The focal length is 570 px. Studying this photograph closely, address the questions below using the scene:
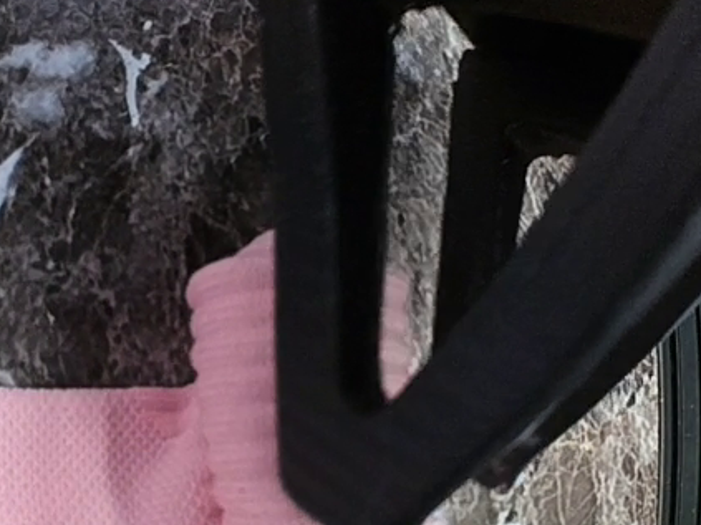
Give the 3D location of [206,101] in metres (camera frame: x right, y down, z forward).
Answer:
(-0.027, -0.030, 0.102)

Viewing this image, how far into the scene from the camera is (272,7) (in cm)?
5.5

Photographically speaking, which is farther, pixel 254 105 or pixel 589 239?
pixel 254 105

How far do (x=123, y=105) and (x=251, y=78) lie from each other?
2.7cm

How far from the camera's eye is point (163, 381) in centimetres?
8.9

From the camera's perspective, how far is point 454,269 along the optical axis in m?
0.10

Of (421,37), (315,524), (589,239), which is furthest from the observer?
(421,37)

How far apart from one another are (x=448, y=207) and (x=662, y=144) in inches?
2.62

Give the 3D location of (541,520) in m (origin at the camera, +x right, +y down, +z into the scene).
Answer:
(0.051, 0.068, 0.134)

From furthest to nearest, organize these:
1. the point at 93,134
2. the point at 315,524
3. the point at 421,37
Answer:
the point at 421,37 → the point at 93,134 → the point at 315,524

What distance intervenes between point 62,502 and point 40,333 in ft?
0.09

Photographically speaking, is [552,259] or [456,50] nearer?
[552,259]

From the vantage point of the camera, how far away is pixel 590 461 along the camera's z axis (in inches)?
5.92

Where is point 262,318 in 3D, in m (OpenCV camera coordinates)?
(-0.011, 0.007, 0.072)

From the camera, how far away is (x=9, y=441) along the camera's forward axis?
71 mm

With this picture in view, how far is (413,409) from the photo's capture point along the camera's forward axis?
50 millimetres

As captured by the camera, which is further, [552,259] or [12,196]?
[12,196]

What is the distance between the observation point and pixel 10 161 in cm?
8.0

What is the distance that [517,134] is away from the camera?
0.317ft

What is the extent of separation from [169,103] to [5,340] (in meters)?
0.05

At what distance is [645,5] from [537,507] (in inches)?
5.12

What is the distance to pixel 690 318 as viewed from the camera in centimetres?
20.5

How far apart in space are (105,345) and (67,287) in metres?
0.01
